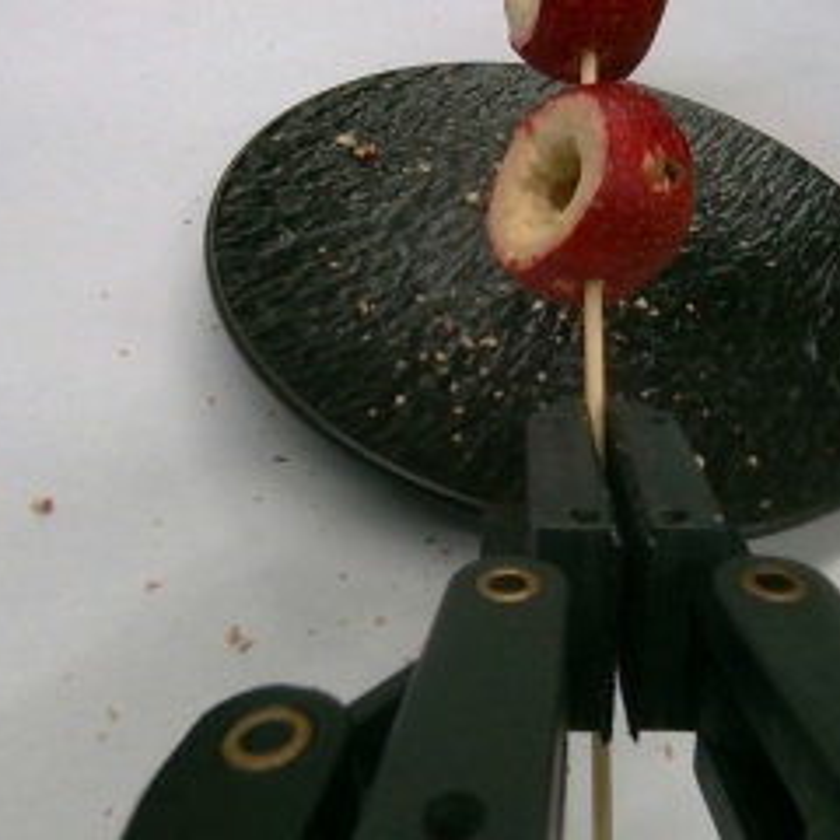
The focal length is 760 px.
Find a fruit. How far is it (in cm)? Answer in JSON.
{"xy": [593, 187], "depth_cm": 9.6}
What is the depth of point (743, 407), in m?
0.200
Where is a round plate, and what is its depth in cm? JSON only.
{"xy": [771, 341], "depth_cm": 22.2}
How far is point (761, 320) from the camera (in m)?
0.229
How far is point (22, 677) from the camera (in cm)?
14.1
